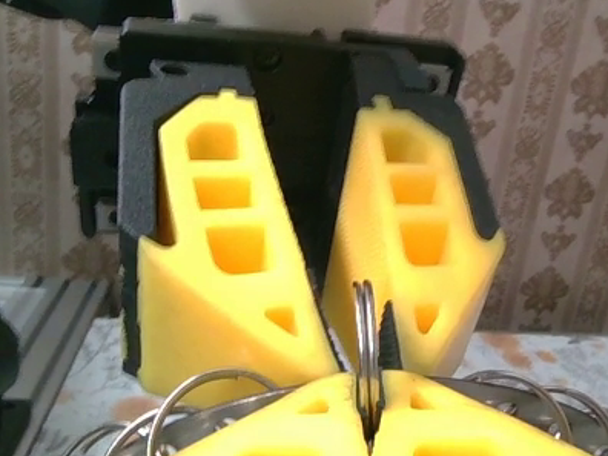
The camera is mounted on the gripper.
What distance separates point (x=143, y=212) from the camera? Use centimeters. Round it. 11cm
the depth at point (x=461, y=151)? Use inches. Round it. 5in
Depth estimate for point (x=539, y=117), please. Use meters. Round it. 0.69m
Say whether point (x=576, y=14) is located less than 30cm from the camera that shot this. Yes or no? no
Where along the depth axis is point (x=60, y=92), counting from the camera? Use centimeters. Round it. 64cm
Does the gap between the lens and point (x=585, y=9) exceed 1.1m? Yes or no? no
